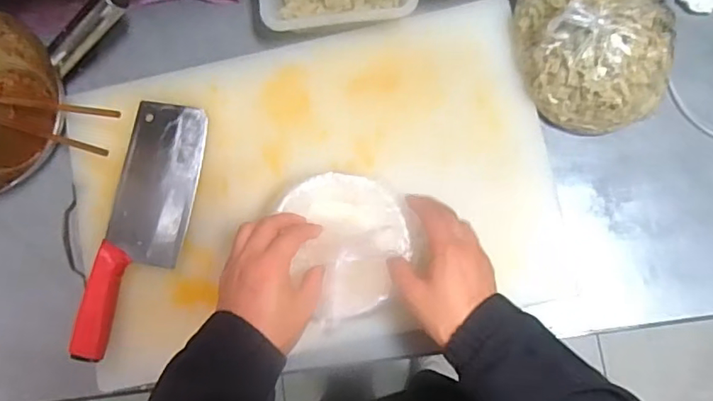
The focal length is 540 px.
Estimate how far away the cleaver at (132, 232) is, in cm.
62.4
